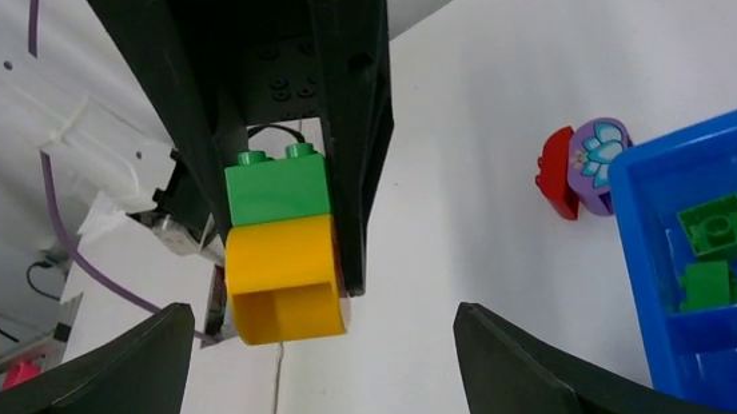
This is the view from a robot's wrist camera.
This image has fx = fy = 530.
If you moved straight from the lens to each object at the same pace, which trip, to the yellow lego located at (283, 279) or the green brick located at (710, 286), would be quicker? the yellow lego
If a reach ended at the green lego located at (267, 190) instead of the green brick located at (710, 286), which way must the arm go to fix it, left or right? right
Does nudging the green brick located at (710, 286) on its right side, as the camera sees it, move it closer or farther, relative to the green lego located at (267, 190)? closer
